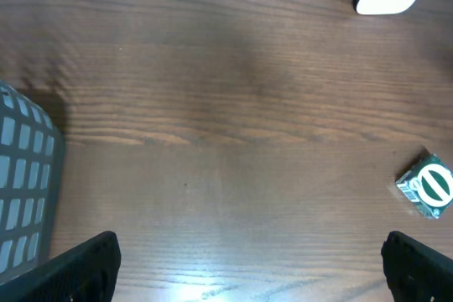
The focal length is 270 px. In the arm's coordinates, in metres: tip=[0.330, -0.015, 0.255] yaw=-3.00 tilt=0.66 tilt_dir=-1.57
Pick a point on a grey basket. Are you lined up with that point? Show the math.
Grey basket: at (20, 137)
Going straight down, the gripper lands at: (225, 216)
Offset right in the image ~ -0.193 m
Offset up in the image ~ 0.074 m
Image right, in the arm's axes = (cos(yaw), sin(yaw)) = (cos(-3.00), sin(-3.00)) = (-0.990, -0.141)
Image up, in the arm's axes = (-sin(yaw), cos(yaw)) = (0.141, -0.990)
Move = offset right * image right + offset up * image up = -0.193 * (-0.990, -0.141) + 0.074 * (0.141, -0.990) = (0.202, -0.046) m
Target = tip + move = (0.330, -0.015) + (0.202, -0.046) = (0.532, -0.061) m
Distance to move = sqrt(0.202**2 + (-0.046)**2) = 0.207 m
Lined up (within 0.02 m)? 0.207 >= 0.02, so no
